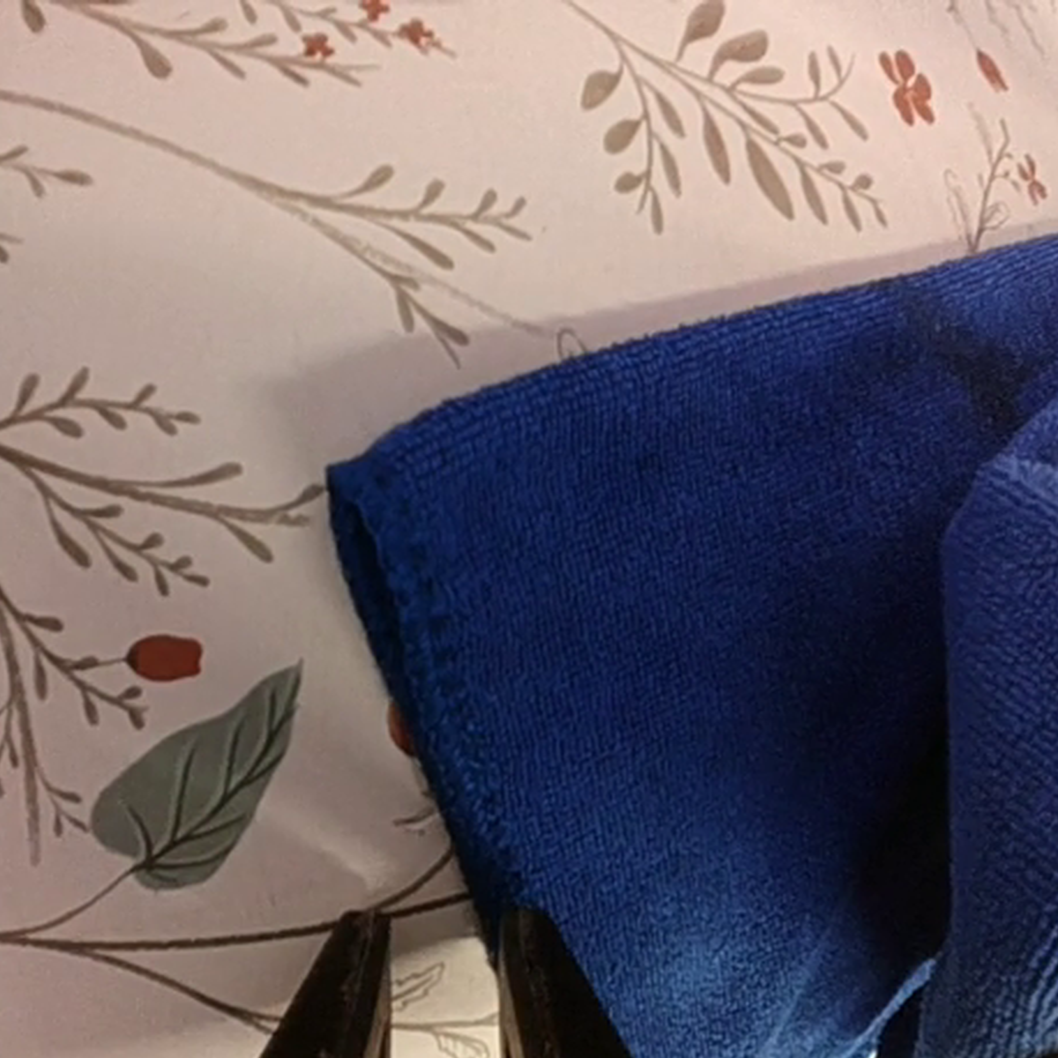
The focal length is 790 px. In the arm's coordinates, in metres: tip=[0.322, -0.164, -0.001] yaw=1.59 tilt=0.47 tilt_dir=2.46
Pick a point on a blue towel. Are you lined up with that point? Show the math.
Blue towel: at (777, 617)
Spot straight below the gripper: (436, 925)
Offset right in the image ≈ 0.048 m
Offset up in the image ≈ 0.040 m
Image right, in the arm's axes = (cos(yaw), sin(yaw)) = (cos(1.59), sin(1.59)) = (-0.019, 1.000)
Image up, in the arm's axes = (-sin(yaw), cos(yaw)) = (-1.000, -0.019)
Move = offset right × image right + offset up × image up = 0.048 × (-0.019, 1.000) + 0.040 × (-1.000, -0.019) = (-0.041, 0.047) m
Target = tip + move = (0.322, -0.164) + (-0.041, 0.047) = (0.281, -0.117) m
Length of the move = √((-0.041)² + 0.047²) = 0.062 m
Lined up (within 0.02 m)? 0.062 ≥ 0.02, so no
